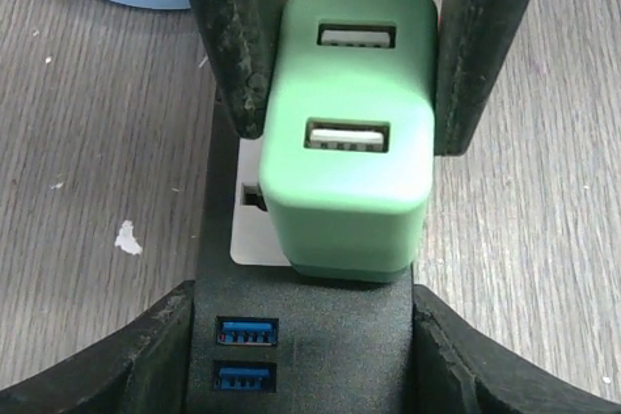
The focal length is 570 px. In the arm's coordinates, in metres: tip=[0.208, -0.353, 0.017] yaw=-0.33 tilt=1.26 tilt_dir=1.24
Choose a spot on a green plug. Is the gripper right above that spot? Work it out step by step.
Green plug: pixel (345, 163)
Where the gripper would land: (299, 296)
Offset right in the image ~ 0.006 m
Offset up in the image ~ 0.000 m
Image right, in the arm's axes = (cos(yaw), sin(yaw)) = (cos(-0.33), sin(-0.33)) = (0.946, -0.324)
Image up, in the arm's axes = (-sin(yaw), cos(yaw)) = (0.324, 0.946)
Move = offset right * image right + offset up * image up = 0.006 * (0.946, -0.324) + 0.000 * (0.324, 0.946) = (0.006, -0.002) m
Target = tip + move = (0.208, -0.353) + (0.006, -0.002) = (0.214, -0.355) m
Distance to move = sqrt(0.006**2 + (-0.002)**2) = 0.006 m
Lined up (within 0.02 m)? 0.006 < 0.02, so yes
